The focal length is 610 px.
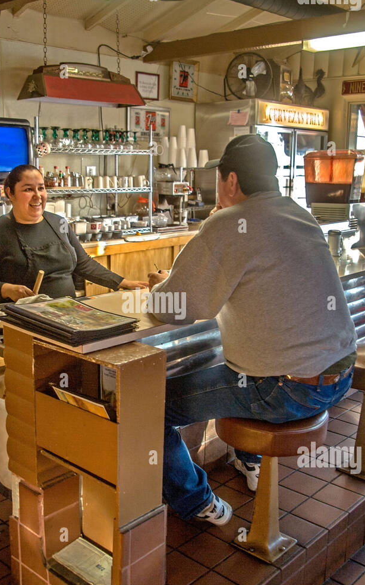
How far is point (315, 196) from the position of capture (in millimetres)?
4575

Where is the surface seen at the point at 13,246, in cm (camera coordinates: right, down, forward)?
(-91, -25, 325)

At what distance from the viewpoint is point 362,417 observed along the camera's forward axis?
3.14 m

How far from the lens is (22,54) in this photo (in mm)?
5945

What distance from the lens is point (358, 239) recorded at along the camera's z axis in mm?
4661

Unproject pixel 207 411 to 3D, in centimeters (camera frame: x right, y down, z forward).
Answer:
(10, 46, 230)

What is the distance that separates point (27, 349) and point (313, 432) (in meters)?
1.09

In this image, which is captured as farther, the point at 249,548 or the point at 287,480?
the point at 287,480

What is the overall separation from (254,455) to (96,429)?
1.30 m

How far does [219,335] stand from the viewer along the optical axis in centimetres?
290

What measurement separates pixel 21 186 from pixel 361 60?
6.50 metres

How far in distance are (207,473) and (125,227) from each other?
154 inches

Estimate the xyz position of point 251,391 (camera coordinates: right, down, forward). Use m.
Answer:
(0.26, 0.37, 2.24)

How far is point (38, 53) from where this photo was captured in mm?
6101

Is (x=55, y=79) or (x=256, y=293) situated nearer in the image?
(x=256, y=293)

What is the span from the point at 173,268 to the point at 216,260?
0.17 meters

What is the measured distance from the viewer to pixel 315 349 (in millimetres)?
2174

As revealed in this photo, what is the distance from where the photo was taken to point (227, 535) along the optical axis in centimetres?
251

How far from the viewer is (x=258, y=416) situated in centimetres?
223

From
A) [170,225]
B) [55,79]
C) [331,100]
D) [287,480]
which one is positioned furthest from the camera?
[331,100]

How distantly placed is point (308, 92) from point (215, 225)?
7.02m

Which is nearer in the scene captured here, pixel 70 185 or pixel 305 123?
pixel 70 185

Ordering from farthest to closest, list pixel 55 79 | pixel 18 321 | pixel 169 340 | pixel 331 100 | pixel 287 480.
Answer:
pixel 331 100 > pixel 55 79 > pixel 287 480 > pixel 169 340 > pixel 18 321
